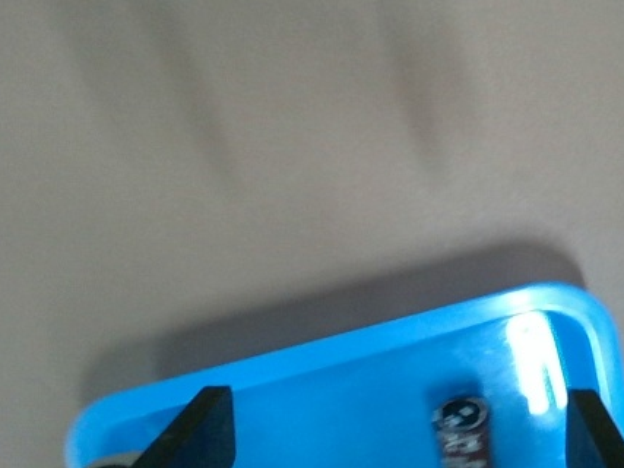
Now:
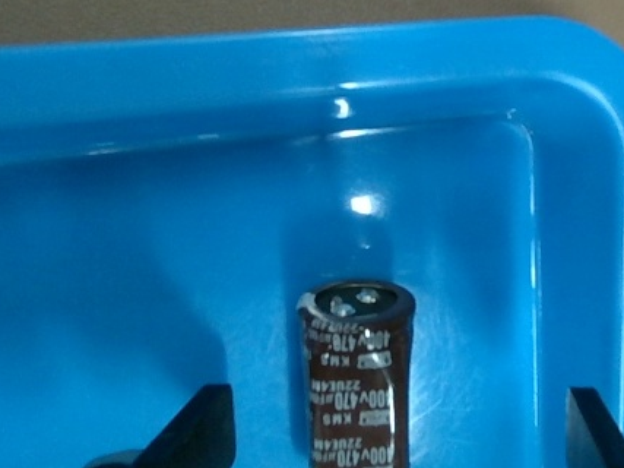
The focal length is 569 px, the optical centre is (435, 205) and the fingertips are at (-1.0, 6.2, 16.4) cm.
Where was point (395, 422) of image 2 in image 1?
out of view
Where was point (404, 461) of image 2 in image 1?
out of view
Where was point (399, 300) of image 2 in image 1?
[481, 414]
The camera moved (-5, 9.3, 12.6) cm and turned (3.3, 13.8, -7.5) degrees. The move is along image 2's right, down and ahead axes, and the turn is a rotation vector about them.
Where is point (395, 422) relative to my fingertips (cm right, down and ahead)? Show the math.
Same point in image 1: out of view, so can't triangulate
Depth ≈ 14.0 cm
Right of the camera = (x − centre x) × depth / focal length = (395 − 435) × 14.0 / 569 = -1.0 cm
Down from the camera = (y − centre y) × depth / focal length = (422 − 205) × 14.0 / 569 = 5.3 cm
Offset = (right, down, depth) − fingertips = (-1.0, 5.3, 14.0) − (-1.0, 6.2, 16.4) = (0.0, -0.9, -2.4) cm
Is that point where the fingertips would close? maybe
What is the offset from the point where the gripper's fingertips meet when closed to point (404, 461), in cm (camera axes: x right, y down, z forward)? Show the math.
Same point in image 1: out of view, so can't triangulate
Depth ≈ 14.6 cm
Right of the camera = (x − centre x) × depth / focal length = (404 − 435) × 14.6 / 569 = -0.8 cm
Down from the camera = (y − centre y) × depth / focal length = (461 − 205) × 14.6 / 569 = 6.6 cm
Offset = (right, down, depth) − fingertips = (-0.8, 6.6, 14.6) − (-1.0, 6.2, 16.4) = (0.2, 0.4, -1.8) cm
Is that point where the fingertips would close? yes
